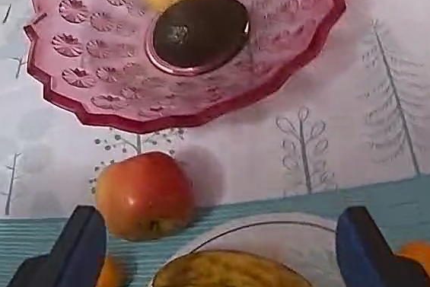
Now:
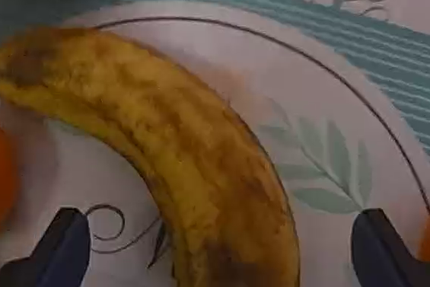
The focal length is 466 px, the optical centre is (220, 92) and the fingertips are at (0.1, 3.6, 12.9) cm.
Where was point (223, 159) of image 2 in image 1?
[282, 285]
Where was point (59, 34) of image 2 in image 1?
[187, 259]
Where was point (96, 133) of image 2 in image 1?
out of view
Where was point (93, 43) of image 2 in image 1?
[207, 257]
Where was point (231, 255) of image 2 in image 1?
out of view
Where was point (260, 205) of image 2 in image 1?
out of view
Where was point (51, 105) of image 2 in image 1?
out of view
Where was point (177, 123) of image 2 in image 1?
[258, 278]
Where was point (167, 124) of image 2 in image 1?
[254, 279]
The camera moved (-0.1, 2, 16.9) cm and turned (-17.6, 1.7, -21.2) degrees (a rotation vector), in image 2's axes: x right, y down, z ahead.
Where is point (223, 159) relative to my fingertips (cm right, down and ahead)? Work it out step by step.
In image 1: (282, 285)
Lens distortion: too large to triangulate
Depth ≈ 12.2 cm
Right of the camera = (x - centre x) × depth / focal length = (223 - 220) × 12.2 / 466 = 0.1 cm
Down from the camera = (y - centre y) × depth / focal length = (159 - 92) × 12.2 / 466 = 1.8 cm
From the fingertips = (right, down, depth) - fingertips = (0.1, 1.8, 12.2) - (0.1, 3.6, 12.9) = (0.0, -1.8, -0.7) cm
Would the fingertips close on that exact spot? no
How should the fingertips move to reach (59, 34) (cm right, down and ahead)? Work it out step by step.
In image 1: (187, 259)
Lens distortion: small
Corrected for the turn = (187, 259) rotated by (17.6, -1.7, 21.2) degrees = (146, 88)
Shift in x = 146 - 59 = 87 px
Pixels from centre = 146 - 220 = -74 px
Depth = (focal length × move right - pixels from centre × move ahead) / shift = (466 × (-0.1) - (-74) × 16.9) / 87 = (-46.6 - (-1250.6)) / 87 = 1204 / 87 = 13.8 cm
Right of the camera ≈ -5.0 cm
Down from the camera ≈ -1.8 cm
From the fingertips = (right, down, depth) - fingertips = (-5.0, -1.8, 13.8) - (0.1, 3.6, 12.9) = (-5.1, -5.4, 0.9) cm
Would the fingertips close on that exact spot? no
